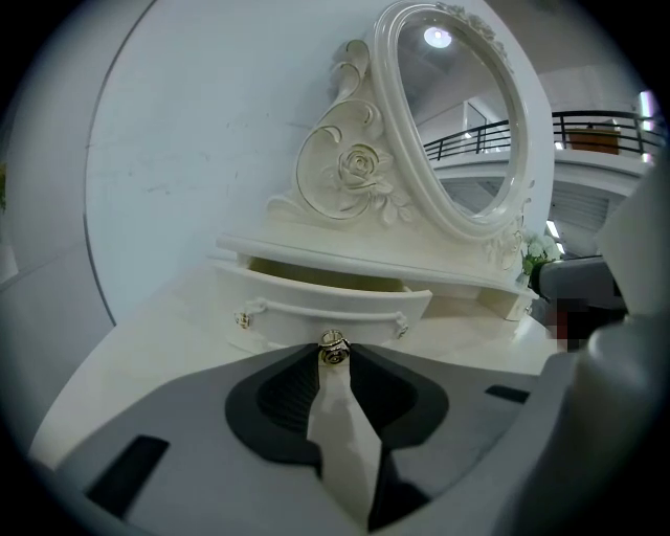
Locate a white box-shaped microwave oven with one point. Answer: Not in frame.
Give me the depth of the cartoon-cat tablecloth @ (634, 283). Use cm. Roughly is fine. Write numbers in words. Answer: Not found.
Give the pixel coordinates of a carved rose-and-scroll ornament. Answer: (355, 168)
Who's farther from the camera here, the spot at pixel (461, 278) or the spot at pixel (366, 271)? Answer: The spot at pixel (461, 278).
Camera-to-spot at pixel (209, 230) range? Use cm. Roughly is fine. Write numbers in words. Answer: Twenty-four centimetres.
